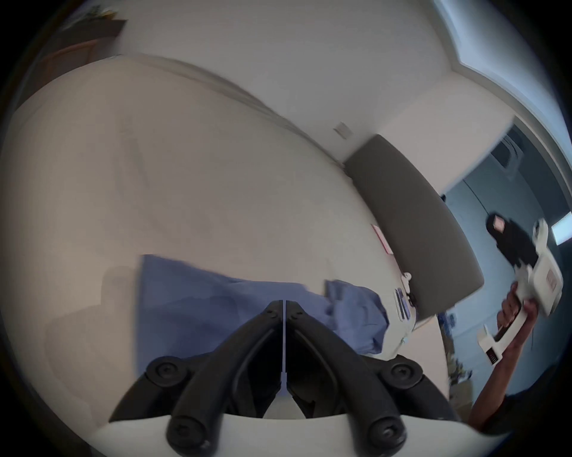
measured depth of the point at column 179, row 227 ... 194 millimeters
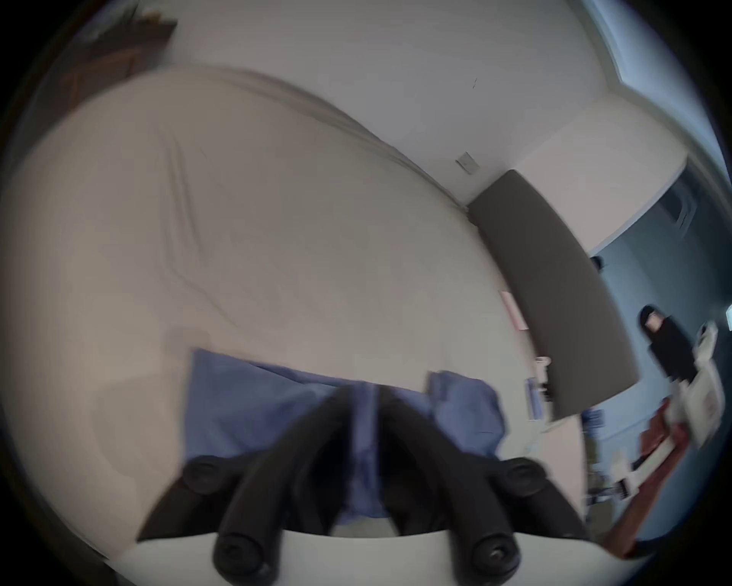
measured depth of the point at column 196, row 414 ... 125 millimeters
